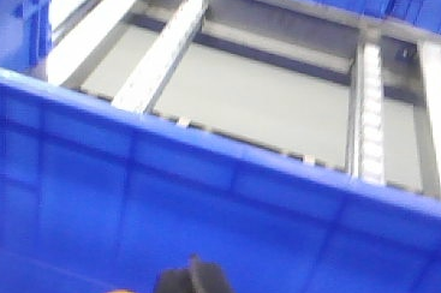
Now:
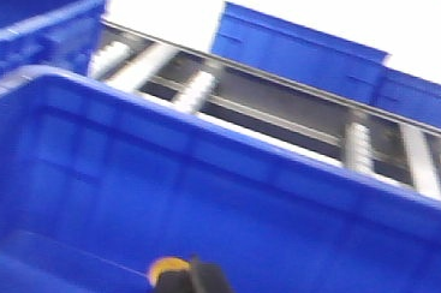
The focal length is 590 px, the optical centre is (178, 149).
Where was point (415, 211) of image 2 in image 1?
[409, 219]
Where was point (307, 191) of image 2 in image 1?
[278, 199]
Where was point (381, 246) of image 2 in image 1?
[371, 257]
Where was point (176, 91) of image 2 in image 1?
[164, 24]
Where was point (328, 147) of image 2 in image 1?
[335, 74]
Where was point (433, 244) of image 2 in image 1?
[433, 255]
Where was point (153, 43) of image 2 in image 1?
out of view
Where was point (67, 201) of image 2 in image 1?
[5, 209]
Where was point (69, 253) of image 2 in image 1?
[15, 265]
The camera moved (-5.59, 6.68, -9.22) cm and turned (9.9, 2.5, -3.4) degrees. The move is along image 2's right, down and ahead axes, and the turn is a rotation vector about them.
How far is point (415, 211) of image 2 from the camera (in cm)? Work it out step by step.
In image 1: (409, 219)
Lens distortion: small
With the camera's turn undone = (409, 219) rotated by (-9.9, -2.5, 3.4) degrees = (380, 337)
Parallax in y = 337 - 211 = 126 px
Pixels from centre = 337 - 149 = 188 px
Depth = (focal length * move down - pixels from centre * move ahead) / parallax = (590 * 6.68 - 188 * (-9.22)) / 126 = (3941.2 - (-1733.36)) / 126 = 5674.56 / 126 = 45.0 cm
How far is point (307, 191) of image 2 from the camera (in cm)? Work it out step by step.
In image 1: (278, 199)
Lens distortion: small
With the camera's turn undone = (278, 199) rotated by (-9.9, -2.5, 3.4) degrees = (248, 309)
Parallax in y = 309 - 191 = 118 px
Pixels from centre = 309 - 149 = 160 px
Depth = (focal length * move down - pixels from centre * move ahead) / parallax = (590 * 6.68 - 160 * (-9.22)) / 118 = (3941.2 - (-1475.2)) / 118 = 5416.4 / 118 = 45.9 cm
